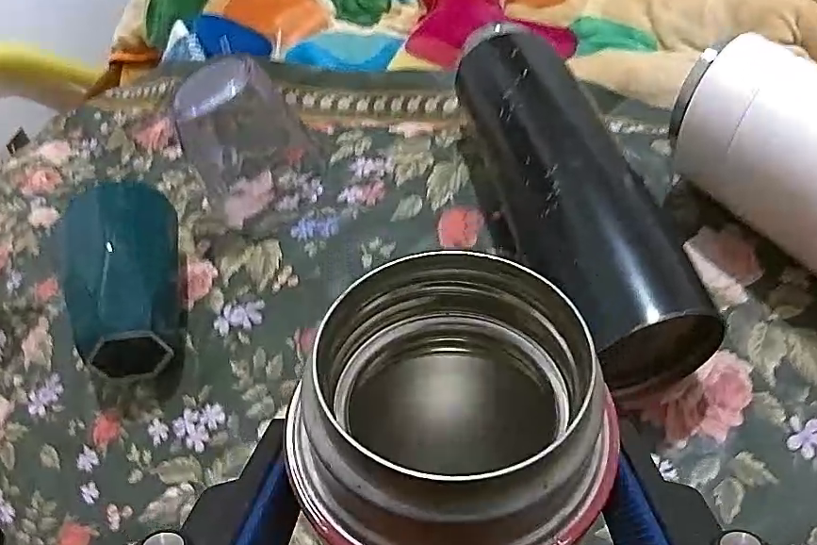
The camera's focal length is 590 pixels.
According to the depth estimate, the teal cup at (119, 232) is 24.9 cm from the camera.
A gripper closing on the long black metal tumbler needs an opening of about 5.5 cm.
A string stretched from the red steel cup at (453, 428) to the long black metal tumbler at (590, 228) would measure 11.1 cm.
